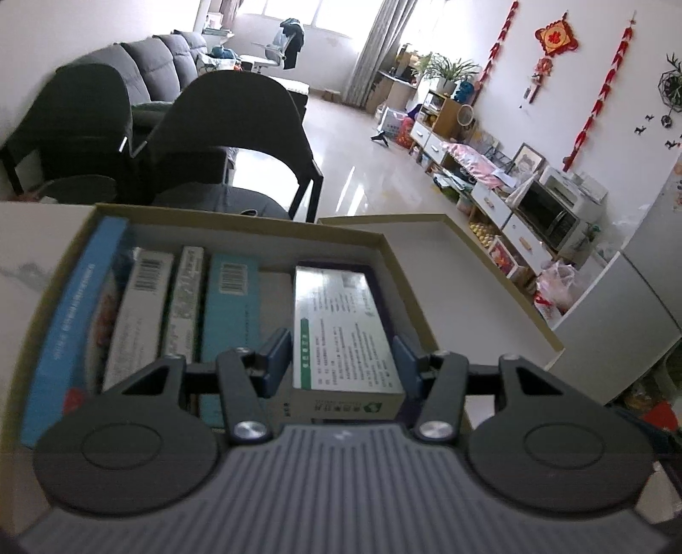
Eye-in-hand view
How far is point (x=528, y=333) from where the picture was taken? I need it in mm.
396

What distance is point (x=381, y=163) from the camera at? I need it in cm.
277.2

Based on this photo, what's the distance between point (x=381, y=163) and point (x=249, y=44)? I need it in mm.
2551

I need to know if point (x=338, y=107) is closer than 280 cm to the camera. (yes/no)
No.

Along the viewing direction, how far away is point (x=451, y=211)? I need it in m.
2.468

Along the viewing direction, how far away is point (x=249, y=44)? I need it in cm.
325.8

